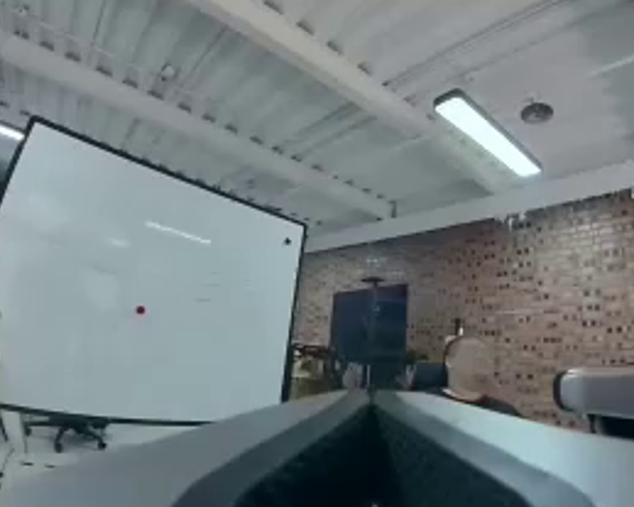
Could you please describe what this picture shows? A tilted, low-angle view of an indoor room with a large whiteboard on the left, a brick wall on the right, a dark screen in the background, and a pale beamed ceiling above.
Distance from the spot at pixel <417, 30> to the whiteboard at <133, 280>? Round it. About 2.3 m
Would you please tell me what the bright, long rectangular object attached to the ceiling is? A ceiling light
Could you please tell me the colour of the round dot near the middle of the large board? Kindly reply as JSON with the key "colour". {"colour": "red"}
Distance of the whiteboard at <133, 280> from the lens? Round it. About 1.4 m
